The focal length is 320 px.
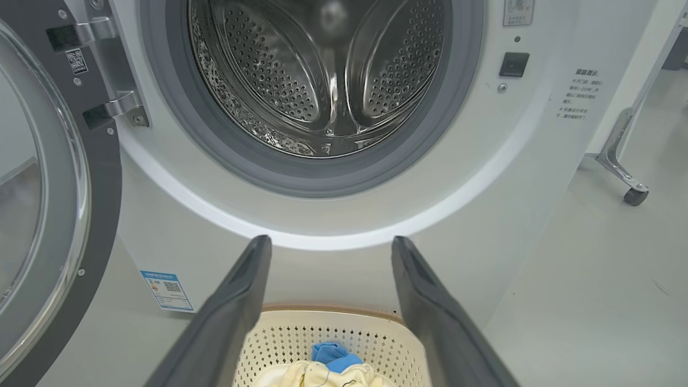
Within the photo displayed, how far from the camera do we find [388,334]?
464 millimetres

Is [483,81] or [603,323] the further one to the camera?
[603,323]

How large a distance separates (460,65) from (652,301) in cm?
73.6

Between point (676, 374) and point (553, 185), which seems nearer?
point (553, 185)

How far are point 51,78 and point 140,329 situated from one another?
495 millimetres

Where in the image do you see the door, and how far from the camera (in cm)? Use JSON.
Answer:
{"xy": [4, 187], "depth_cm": 23.0}

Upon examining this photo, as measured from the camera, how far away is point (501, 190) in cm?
36.0

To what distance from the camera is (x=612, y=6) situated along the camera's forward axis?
0.25m

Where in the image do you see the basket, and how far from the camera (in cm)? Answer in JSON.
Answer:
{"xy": [285, 353], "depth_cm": 50.1}

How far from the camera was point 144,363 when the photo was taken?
509 millimetres

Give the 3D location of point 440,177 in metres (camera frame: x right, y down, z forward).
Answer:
(0.111, -0.018, 0.375)

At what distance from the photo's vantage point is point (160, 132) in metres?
0.36

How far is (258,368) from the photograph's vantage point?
18.96 inches

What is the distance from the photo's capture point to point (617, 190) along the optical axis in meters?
1.01

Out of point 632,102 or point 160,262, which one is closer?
point 160,262

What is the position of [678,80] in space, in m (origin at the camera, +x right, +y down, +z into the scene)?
(2.267, -0.768, 2.147)

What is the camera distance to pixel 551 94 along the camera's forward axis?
0.975 feet

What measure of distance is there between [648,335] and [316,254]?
0.66m

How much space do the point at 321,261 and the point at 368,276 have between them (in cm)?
7.2
